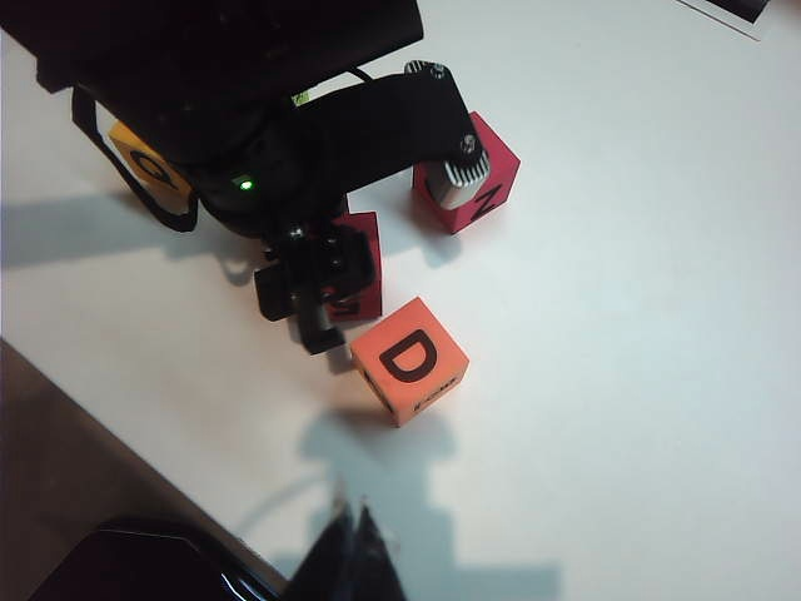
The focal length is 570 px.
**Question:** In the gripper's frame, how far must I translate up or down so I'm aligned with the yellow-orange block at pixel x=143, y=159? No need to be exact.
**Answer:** Down: 4 cm

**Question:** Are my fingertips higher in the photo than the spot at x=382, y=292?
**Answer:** No

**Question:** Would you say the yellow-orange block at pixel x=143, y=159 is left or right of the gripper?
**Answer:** Left

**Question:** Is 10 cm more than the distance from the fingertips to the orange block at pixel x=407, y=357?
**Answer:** No

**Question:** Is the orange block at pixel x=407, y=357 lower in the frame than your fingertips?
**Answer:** No

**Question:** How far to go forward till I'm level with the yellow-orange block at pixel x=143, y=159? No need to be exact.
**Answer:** 31 cm

